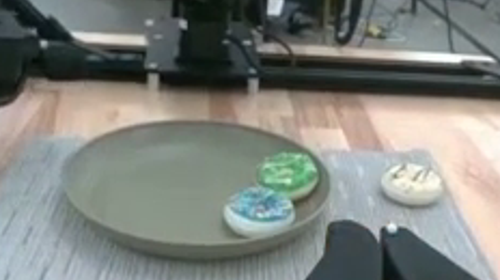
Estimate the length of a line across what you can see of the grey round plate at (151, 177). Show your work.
Real span ≈ 19.3 cm
Edges: (65, 190), (328, 190)
Span in pixels = 328 - 65 = 263 px
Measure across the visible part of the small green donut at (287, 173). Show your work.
Real span ≈ 4.5 cm
Edges: (259, 176), (317, 176)
Span in pixels = 317 - 259 = 58 px
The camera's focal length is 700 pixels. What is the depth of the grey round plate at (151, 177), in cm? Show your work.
Depth = focal length · real span / span in pixels = 700 · 19.3 / 263 = 51.4 cm
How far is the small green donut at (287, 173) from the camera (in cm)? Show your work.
Depth = focal length · real span / span in pixels = 700 · 4.5 / 58 = 54.3 cm
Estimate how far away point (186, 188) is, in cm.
54.0
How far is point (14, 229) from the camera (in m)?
0.472
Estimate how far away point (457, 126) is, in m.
0.734
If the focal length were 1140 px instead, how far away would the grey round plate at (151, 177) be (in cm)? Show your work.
Depth = focal length · real span / span in pixels = 1140 · 19.3 / 263 = 83.7 cm
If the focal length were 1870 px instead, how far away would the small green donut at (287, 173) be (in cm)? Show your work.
Depth = focal length · real span / span in pixels = 1870 · 4.5 / 58 = 145.1 cm
